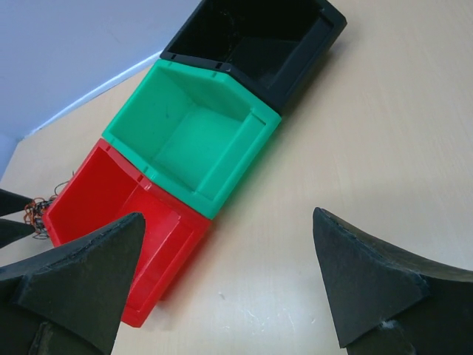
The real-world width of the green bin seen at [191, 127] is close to twelve centimetres.
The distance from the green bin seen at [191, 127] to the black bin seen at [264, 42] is fifteen centimetres.
